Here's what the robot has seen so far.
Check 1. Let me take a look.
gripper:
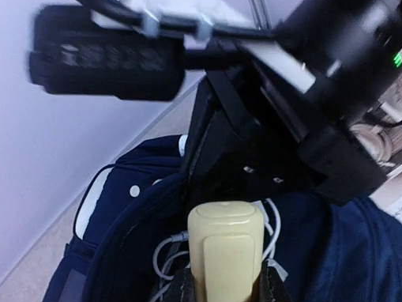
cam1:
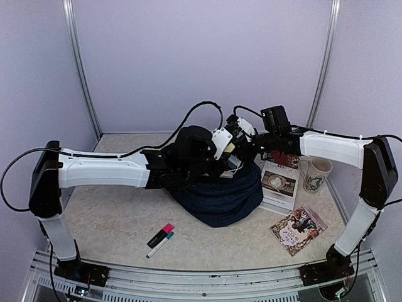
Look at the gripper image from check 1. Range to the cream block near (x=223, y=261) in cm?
7.9

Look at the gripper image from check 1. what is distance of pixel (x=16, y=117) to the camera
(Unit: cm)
41.2

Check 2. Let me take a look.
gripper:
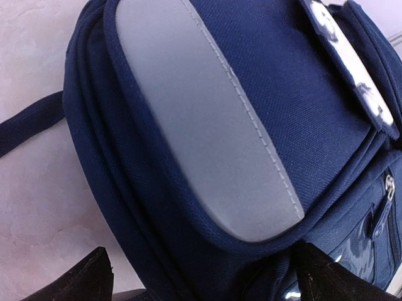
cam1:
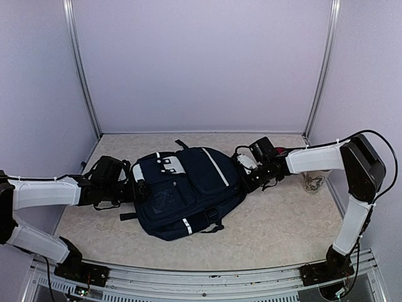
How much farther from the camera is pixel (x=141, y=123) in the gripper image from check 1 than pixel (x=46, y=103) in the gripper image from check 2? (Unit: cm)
45.6

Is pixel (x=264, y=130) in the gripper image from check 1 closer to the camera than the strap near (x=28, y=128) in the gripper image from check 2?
Yes.

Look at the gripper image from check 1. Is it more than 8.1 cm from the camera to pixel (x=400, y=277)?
Yes.

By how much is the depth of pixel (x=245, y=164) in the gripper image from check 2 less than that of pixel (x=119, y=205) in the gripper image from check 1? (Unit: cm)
26.9

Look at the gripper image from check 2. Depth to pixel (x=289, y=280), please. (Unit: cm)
8.2

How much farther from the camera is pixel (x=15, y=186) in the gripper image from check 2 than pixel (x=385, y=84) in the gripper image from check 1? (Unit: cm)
2.6

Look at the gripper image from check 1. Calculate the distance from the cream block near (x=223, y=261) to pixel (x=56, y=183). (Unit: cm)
51.6

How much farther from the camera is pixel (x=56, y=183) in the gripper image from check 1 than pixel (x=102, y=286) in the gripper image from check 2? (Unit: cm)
42.0

